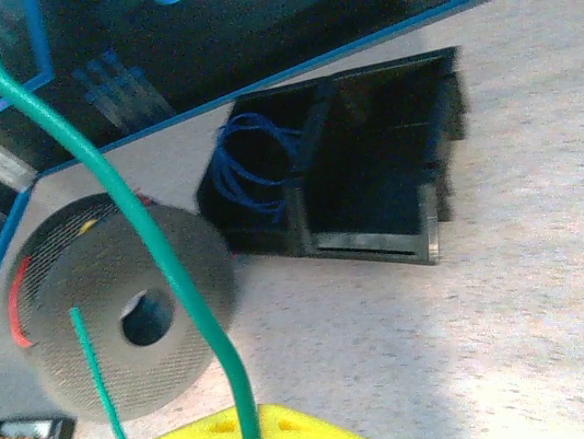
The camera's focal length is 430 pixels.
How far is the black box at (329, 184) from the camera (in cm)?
42.8
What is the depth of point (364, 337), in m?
0.369
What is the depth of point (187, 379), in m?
0.428
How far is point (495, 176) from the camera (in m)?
0.371
